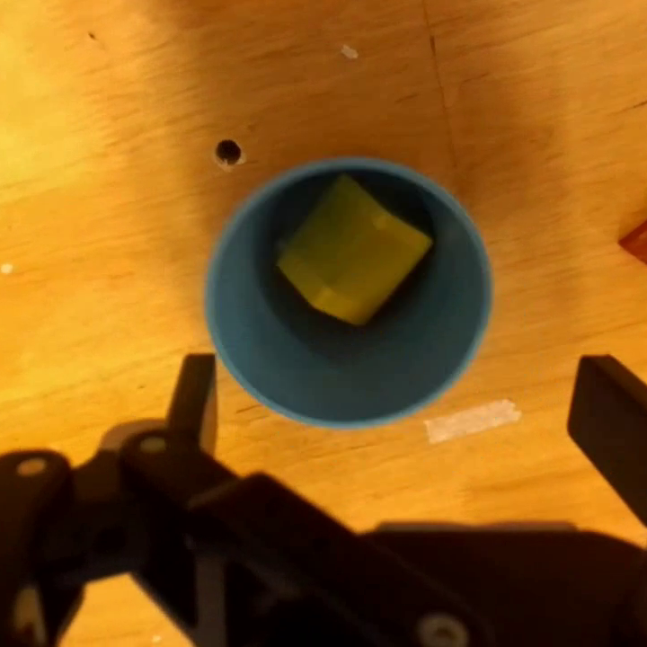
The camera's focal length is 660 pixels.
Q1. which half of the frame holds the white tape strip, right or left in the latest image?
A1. right

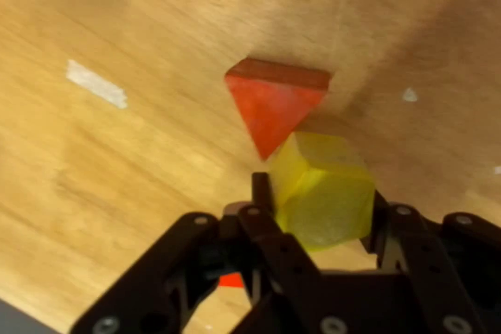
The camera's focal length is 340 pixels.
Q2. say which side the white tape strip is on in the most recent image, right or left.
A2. left

